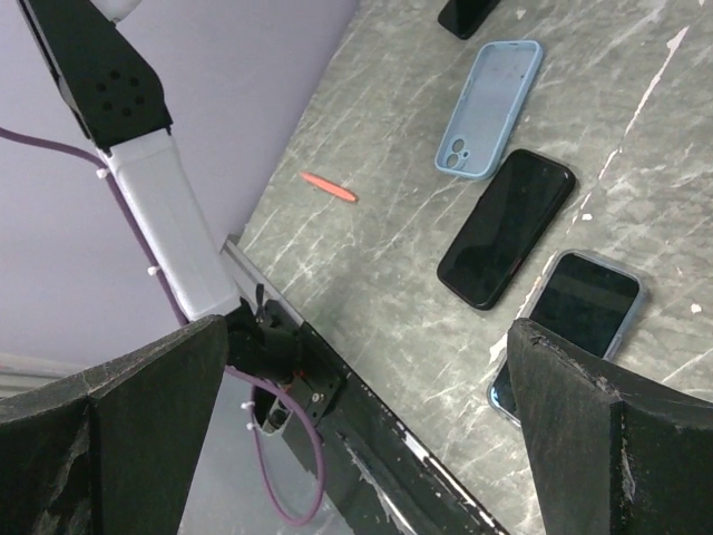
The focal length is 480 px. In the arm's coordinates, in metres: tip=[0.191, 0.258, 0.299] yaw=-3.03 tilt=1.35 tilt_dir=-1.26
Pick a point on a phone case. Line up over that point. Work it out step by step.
Phone case: at (594, 256)
Going straight down, the gripper lands at: (648, 409)
Offset right in the image ≈ -0.018 m
Offset up in the image ≈ 0.124 m
Image right, in the arm's axes = (cos(yaw), sin(yaw)) = (cos(-3.03), sin(-3.03)) = (-0.994, -0.111)
Image up, in the arm's axes = (-sin(yaw), cos(yaw)) = (0.111, -0.994)
Move = offset right * image right + offset up * image up = -0.018 * (-0.994, -0.111) + 0.124 * (0.111, -0.994) = (0.032, -0.121) m
Goal = tip + move = (0.191, 0.258) + (0.032, -0.121) = (0.223, 0.137) m
Length of the move = sqrt(0.032^2 + (-0.121)^2) = 0.125 m
Lined up already (within 0.02 m)? 0.125 >= 0.02, so no
